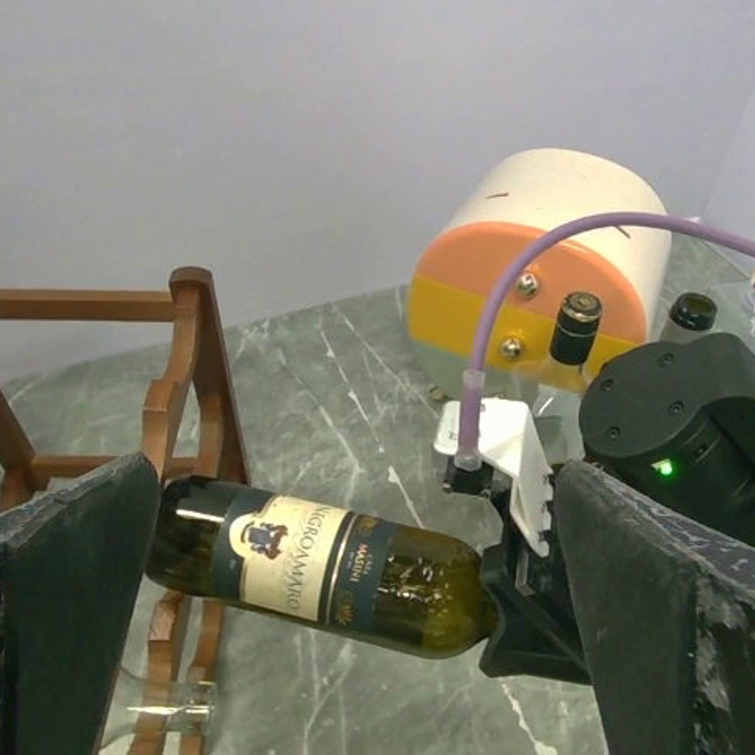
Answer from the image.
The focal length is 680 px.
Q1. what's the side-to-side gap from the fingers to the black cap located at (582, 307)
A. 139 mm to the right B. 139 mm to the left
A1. A. 139 mm to the right

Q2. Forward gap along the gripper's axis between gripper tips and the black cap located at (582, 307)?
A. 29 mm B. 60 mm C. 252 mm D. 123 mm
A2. C. 252 mm

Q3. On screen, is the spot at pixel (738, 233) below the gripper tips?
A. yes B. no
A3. B. no

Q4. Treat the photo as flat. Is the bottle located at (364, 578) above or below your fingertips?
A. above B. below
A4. B. below

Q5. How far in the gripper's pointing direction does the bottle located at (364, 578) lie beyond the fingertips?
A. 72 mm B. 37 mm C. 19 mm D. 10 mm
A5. A. 72 mm

